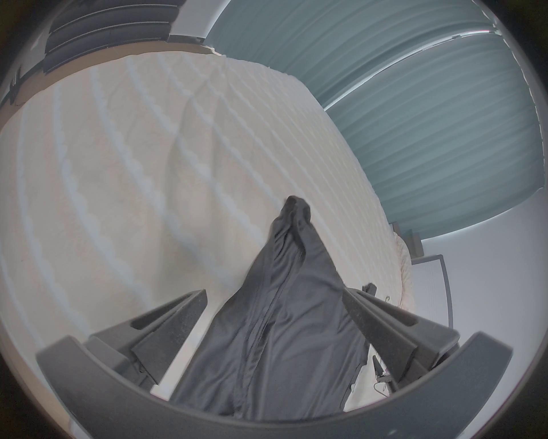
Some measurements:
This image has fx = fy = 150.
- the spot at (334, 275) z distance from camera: 30 cm
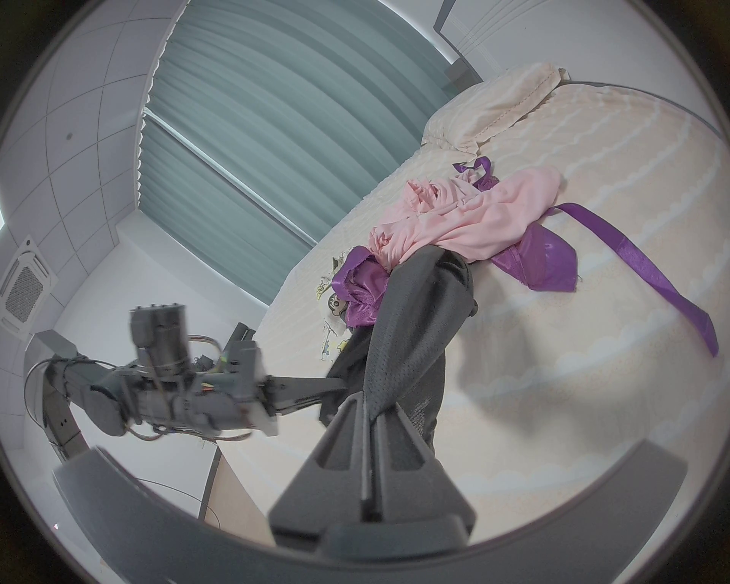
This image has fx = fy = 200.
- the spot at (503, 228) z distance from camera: 19 cm
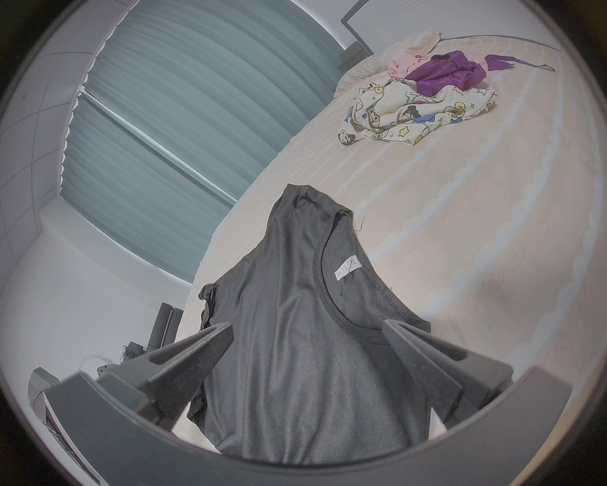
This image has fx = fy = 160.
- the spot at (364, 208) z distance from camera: 22 cm
